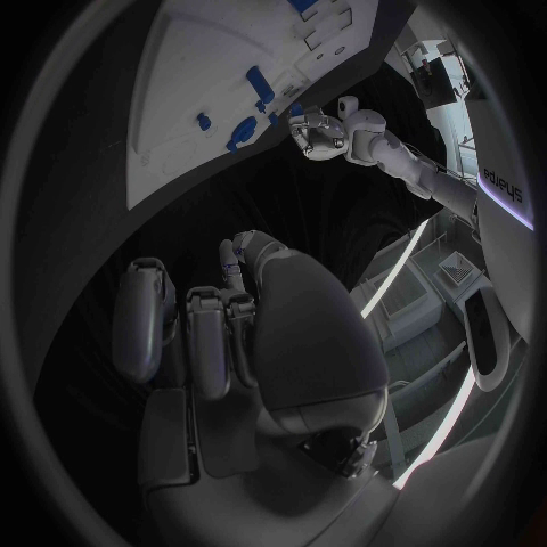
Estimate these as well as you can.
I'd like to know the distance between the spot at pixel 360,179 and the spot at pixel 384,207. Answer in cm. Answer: distance from the spot at pixel 360,179 to the spot at pixel 384,207 is roughly 35.6 centimeters
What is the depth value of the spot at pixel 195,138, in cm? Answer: The range from the camera to the spot at pixel 195,138 is 18.7 centimeters.
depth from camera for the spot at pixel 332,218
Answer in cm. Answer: In this image, the depth of the spot at pixel 332,218 is roughly 101.8 centimeters.
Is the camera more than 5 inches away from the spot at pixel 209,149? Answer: yes
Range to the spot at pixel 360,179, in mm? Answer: In camera coordinates, the spot at pixel 360,179 has a depth of 945 millimeters.
